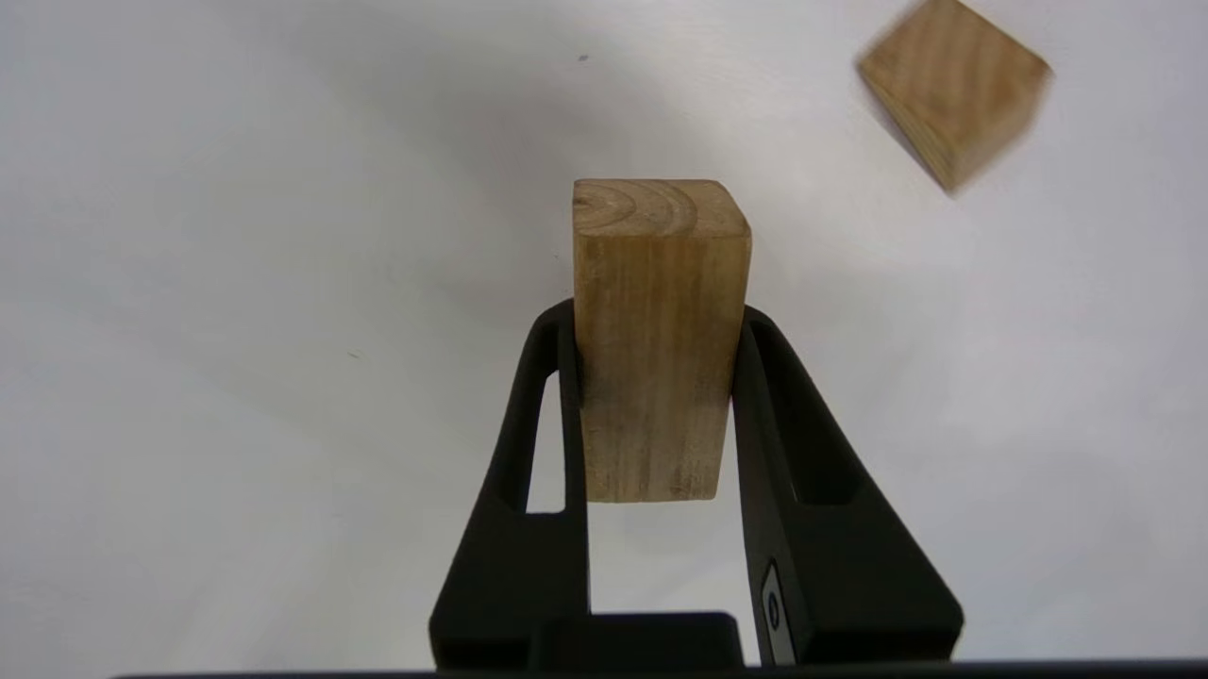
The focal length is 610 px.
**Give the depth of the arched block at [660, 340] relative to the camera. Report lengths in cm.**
approx. 10.7 centimetres

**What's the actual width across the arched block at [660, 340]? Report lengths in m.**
approx. 0.029 metres

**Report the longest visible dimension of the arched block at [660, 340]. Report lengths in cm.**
approx. 6.4 centimetres

